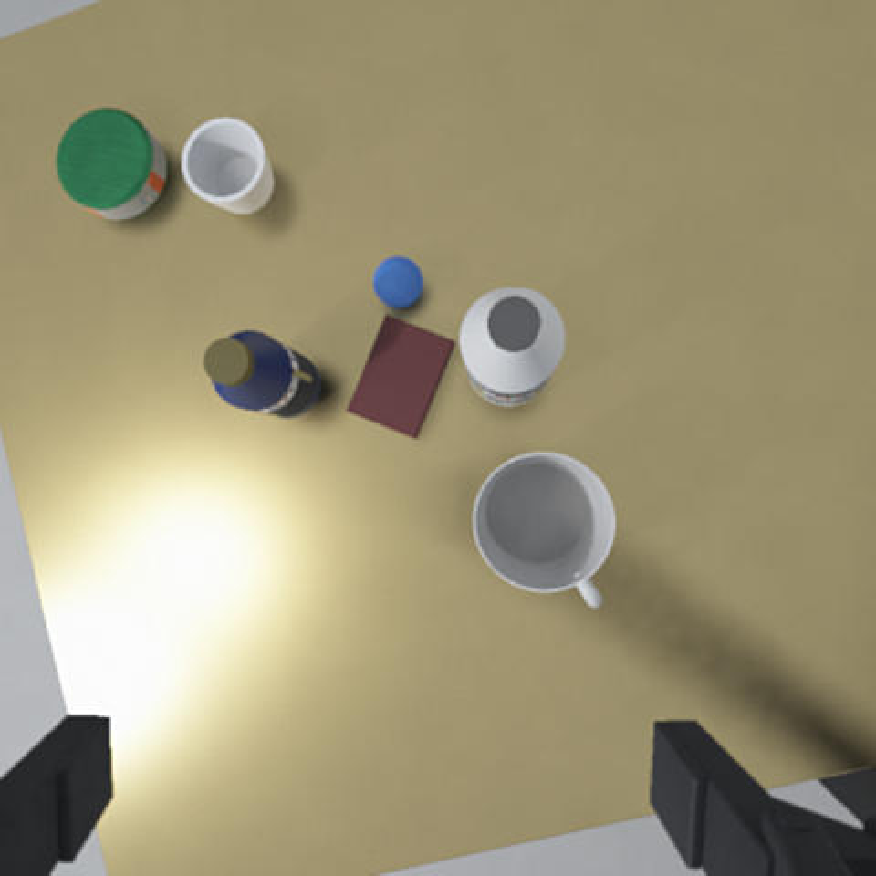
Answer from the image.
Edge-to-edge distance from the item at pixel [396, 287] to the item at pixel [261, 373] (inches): 3.0 in
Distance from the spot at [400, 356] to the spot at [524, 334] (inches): 7.3 in
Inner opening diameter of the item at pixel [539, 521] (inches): 3.5 in
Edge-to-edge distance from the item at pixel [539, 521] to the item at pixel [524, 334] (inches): 1.6 in
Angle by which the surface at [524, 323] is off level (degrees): 0 deg
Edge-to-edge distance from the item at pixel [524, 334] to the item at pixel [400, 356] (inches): 0.5 in
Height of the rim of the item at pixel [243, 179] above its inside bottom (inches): 1.9 in
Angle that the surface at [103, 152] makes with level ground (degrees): 0 deg
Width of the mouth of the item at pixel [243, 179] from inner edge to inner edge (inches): 2.3 in
